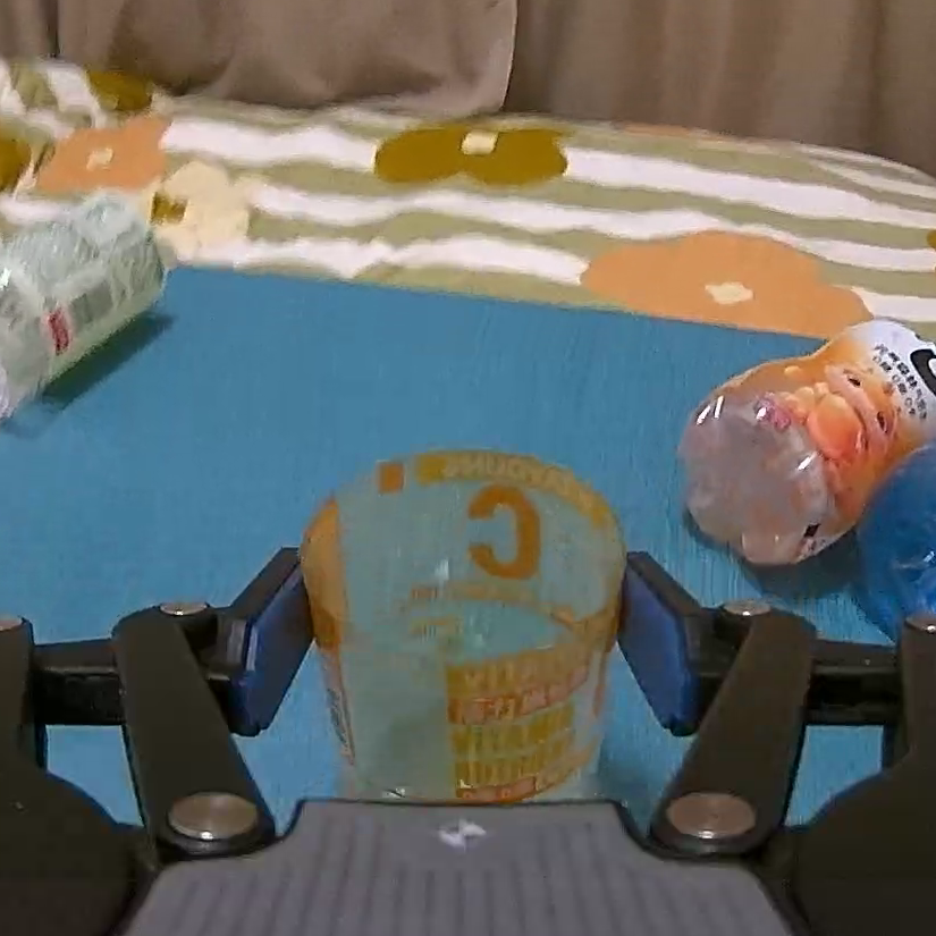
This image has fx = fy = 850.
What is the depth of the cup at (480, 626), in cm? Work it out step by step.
Real span ≈ 4.4 cm
Edges: (314, 626), (617, 626)
Apparent span = 617 − 314 = 303 px
Depth = focal length × real span / apparent span = 850 × 4.4 / 303 = 12.3 cm
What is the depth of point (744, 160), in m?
1.15
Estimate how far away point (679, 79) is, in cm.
119.3
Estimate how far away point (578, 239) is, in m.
0.97
